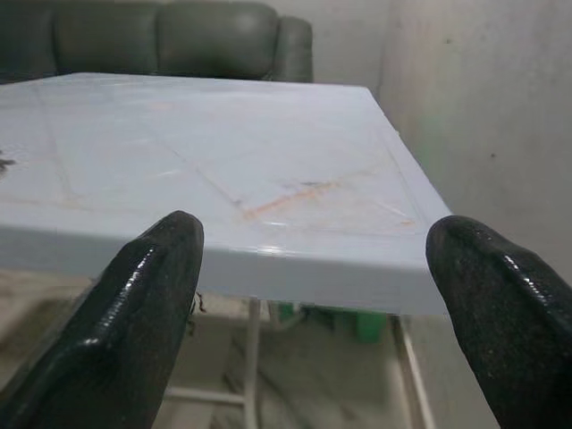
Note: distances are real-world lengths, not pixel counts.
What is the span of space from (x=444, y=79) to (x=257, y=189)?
0.818 metres

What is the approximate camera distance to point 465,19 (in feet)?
2.776

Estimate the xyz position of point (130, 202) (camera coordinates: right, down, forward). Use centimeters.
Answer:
(-12.1, -0.9, 28.1)

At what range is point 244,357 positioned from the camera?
999mm

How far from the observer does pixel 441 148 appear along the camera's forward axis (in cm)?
89.2

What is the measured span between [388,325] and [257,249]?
3.402 feet

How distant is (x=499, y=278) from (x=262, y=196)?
0.245m

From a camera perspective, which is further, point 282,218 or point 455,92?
point 455,92

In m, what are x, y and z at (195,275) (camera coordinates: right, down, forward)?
(-0.024, 0.017, 0.097)

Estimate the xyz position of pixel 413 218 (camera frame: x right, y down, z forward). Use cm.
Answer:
(10.0, 0.4, 28.1)

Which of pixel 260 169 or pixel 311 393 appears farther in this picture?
pixel 311 393

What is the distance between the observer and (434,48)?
3.385 feet

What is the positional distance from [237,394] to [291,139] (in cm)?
67.9

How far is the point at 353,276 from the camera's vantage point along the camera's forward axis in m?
0.229

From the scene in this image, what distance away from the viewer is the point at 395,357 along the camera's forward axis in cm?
104.7

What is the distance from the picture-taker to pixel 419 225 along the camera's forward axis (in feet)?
0.888

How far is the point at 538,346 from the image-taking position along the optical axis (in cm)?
6.1

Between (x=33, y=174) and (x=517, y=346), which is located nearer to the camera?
(x=517, y=346)

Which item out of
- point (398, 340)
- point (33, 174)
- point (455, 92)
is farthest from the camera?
point (398, 340)

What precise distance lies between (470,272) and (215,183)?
26.7 cm

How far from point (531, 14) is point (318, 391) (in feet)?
2.936

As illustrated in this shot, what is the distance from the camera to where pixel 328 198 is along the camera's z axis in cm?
30.7

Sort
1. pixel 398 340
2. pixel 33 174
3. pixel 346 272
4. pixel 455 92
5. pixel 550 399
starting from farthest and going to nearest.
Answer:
pixel 398 340
pixel 455 92
pixel 33 174
pixel 346 272
pixel 550 399
